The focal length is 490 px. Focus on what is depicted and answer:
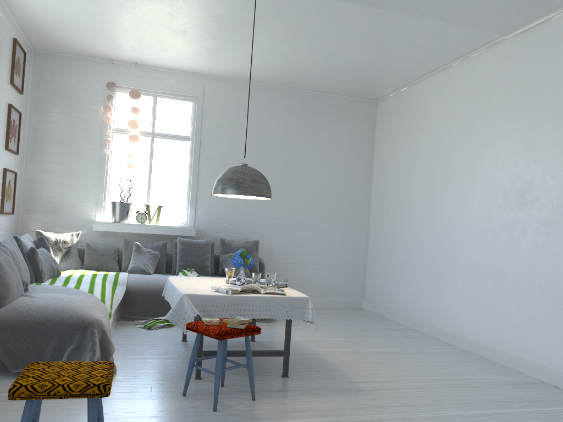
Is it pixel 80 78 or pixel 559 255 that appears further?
pixel 80 78

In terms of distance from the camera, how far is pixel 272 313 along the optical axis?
4.21 meters

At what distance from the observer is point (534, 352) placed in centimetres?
489

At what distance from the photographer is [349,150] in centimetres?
854

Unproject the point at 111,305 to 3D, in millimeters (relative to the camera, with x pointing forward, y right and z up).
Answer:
(5115, -1785, -902)

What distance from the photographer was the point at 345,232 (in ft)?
28.0

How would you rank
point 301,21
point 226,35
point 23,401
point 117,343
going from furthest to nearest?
point 226,35, point 301,21, point 117,343, point 23,401

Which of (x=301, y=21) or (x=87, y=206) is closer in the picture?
(x=301, y=21)

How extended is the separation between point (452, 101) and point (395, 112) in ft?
5.08

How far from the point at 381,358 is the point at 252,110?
4633 mm

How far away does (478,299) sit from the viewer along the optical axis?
5.75 metres

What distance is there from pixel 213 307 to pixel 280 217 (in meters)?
4.22

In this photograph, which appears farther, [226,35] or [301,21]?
[226,35]

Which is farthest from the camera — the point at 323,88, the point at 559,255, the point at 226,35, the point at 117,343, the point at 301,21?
the point at 323,88

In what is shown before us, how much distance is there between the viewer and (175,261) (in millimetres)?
7219

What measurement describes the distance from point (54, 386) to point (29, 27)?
571 centimetres

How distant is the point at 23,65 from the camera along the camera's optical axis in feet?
21.6

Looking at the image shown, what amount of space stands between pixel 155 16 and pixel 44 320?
12.0 ft

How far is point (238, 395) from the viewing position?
12.4ft

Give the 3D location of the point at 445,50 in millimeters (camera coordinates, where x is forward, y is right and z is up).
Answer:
(6144, 2068, 2131)

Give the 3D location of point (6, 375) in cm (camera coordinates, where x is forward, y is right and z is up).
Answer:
(386, -218, -123)

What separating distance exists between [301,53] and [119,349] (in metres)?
4.36

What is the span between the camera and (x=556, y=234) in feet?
15.5
